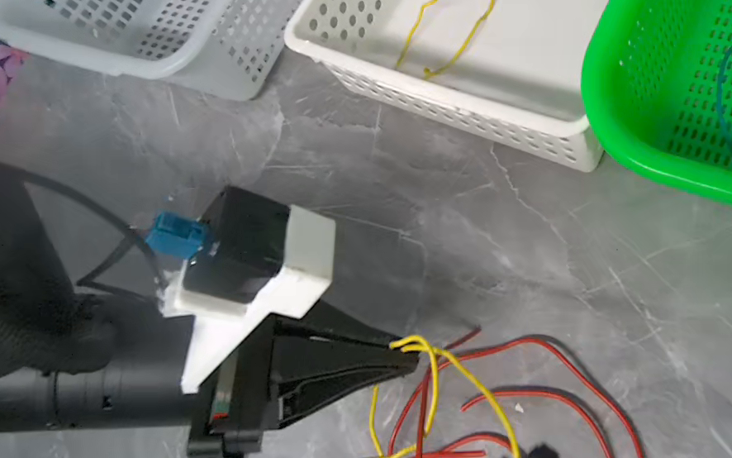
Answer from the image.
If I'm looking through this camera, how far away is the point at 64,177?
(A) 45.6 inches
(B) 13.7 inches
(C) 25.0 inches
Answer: C
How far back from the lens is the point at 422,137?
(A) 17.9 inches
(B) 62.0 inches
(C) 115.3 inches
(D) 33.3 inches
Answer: A
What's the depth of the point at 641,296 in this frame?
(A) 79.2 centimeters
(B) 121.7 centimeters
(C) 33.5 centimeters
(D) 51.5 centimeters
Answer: C
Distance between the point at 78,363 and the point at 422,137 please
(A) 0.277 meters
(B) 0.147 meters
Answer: A
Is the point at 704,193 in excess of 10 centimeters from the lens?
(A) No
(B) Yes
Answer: B
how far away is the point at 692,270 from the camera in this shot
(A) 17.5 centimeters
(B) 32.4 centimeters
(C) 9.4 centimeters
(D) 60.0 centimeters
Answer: B
